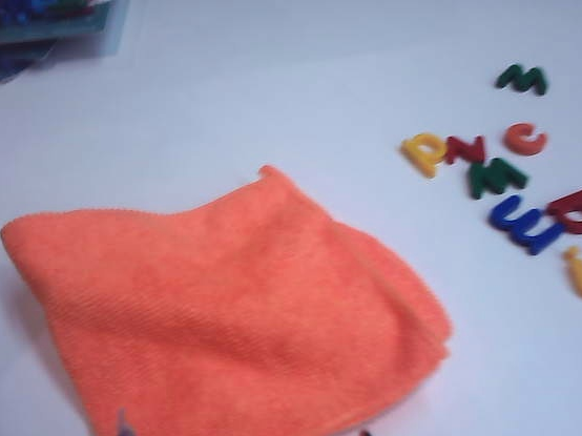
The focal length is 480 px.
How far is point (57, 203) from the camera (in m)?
0.302
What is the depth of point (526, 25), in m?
0.386
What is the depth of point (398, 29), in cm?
39.5
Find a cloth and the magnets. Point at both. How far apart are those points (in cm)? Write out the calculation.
Cloth: at (231, 325), depth ≈ 20.1 cm
Magnets: at (498, 177), depth ≈ 28.1 cm
Offset across the image ≈ 16.5 cm
Depth offset = 28.1 - 20.1 = 8.0 cm
Straight-line distance = √(offset across the image² + depth offset²) = √(16.5² + 8.0²) = 18.3 cm
